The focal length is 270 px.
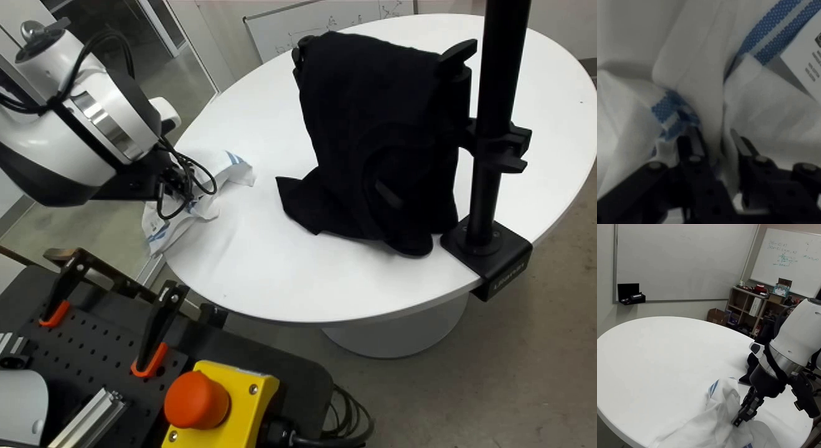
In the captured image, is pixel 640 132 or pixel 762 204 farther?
pixel 640 132

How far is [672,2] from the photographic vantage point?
0.155 metres

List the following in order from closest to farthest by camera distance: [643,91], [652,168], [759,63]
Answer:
[652,168] < [643,91] < [759,63]

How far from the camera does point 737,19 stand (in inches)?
6.63

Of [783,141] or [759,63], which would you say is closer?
[759,63]

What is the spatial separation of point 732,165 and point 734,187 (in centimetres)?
1.5

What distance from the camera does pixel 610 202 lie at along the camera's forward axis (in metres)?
0.092

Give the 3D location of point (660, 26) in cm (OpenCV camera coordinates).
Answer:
(-2.8, -5.0, 15.9)

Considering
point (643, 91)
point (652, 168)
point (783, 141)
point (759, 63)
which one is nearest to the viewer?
point (652, 168)

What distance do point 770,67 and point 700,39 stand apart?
0.052m

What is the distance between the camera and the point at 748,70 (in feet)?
0.594

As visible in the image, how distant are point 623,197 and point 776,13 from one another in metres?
0.138

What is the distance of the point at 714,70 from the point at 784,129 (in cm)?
7.0

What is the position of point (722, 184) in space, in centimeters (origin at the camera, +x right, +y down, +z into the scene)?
(0.5, 2.7, 10.6)

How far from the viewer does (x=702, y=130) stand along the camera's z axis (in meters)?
0.166

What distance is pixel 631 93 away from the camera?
16.1 cm

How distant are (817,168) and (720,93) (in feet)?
0.216

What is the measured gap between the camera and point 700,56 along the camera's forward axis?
16.4cm

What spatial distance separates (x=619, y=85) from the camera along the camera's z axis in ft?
0.526

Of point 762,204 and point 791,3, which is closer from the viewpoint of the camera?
point 762,204

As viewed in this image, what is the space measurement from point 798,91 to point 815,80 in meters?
0.014

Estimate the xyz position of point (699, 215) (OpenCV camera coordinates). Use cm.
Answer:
(-0.3, 3.3, 8.8)

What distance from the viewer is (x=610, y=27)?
0.151 m
